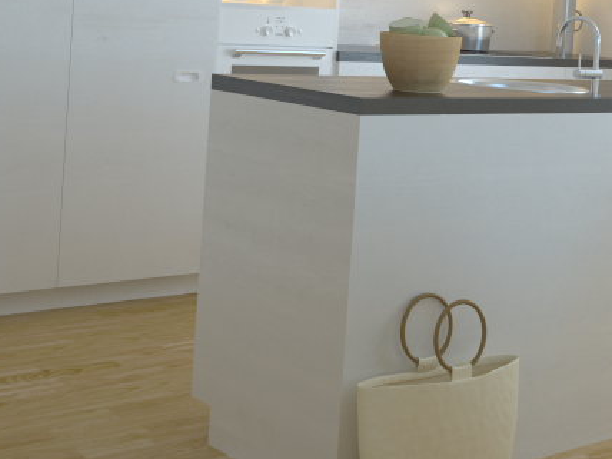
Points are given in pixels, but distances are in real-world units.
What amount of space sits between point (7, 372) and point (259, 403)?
3.34 feet

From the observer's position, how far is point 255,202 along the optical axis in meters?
3.15

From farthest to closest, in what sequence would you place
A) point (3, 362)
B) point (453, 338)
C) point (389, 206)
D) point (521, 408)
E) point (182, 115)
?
1. point (182, 115)
2. point (3, 362)
3. point (521, 408)
4. point (453, 338)
5. point (389, 206)

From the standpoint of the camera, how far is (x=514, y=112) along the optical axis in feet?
10.3

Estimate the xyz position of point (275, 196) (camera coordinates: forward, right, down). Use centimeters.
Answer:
(309, -7, -8)

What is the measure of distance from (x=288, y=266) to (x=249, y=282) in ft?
0.54

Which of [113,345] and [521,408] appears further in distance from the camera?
[113,345]

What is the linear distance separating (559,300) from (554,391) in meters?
0.24

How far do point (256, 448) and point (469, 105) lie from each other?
99 centimetres

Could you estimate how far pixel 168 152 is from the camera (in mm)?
4659

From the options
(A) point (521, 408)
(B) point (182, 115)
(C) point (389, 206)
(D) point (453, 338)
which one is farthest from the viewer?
(B) point (182, 115)

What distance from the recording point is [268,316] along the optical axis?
3142 millimetres

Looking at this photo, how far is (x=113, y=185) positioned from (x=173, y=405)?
1.14 meters

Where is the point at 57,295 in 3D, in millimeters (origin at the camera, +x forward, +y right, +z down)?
(4599, -878, 226)

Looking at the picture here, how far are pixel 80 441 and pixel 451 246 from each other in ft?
3.54

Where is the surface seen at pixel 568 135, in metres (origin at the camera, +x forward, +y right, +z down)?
(3.27, 0.68, -0.24)

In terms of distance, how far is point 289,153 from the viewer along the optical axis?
9.96 feet

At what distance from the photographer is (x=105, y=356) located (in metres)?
4.07

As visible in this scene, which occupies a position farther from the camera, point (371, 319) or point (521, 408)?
point (521, 408)

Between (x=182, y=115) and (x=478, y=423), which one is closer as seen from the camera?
(x=478, y=423)

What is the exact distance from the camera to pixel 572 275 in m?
3.38

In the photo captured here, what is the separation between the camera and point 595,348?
3.49m

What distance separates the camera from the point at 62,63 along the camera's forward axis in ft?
14.2
